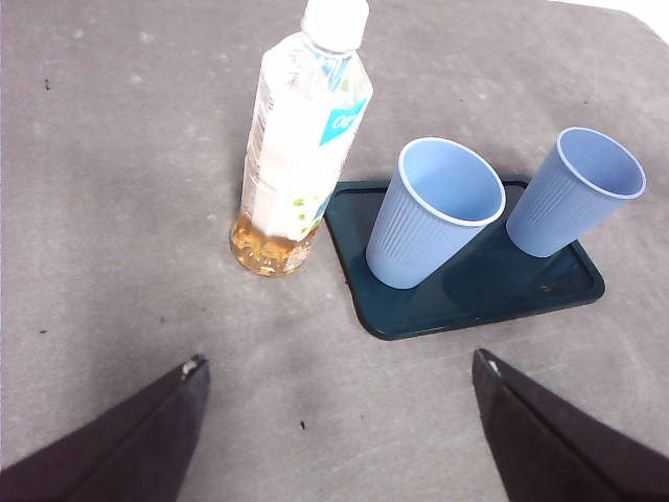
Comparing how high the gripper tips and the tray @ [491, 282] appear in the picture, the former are lower.
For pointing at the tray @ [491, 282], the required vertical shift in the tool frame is down.
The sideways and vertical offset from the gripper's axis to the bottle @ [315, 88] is 1.5 cm left and 6.4 cm up.
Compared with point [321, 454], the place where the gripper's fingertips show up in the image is higher.
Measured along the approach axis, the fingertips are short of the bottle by 15.7 cm.
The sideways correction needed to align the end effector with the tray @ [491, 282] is 13.6 cm right.
